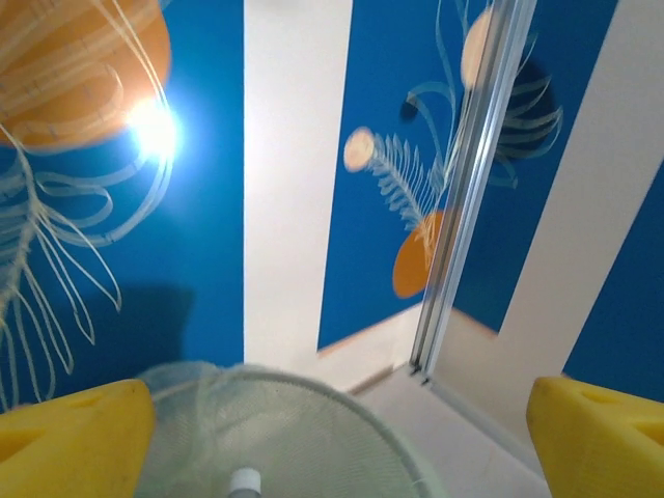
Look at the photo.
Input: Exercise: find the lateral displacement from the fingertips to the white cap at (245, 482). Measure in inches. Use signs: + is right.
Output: -3.5
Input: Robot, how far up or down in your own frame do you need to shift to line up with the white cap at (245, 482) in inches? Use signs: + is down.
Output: +12.0
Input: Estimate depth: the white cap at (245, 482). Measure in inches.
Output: 15.5
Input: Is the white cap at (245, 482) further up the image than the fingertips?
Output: no
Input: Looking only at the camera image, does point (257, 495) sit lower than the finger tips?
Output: yes
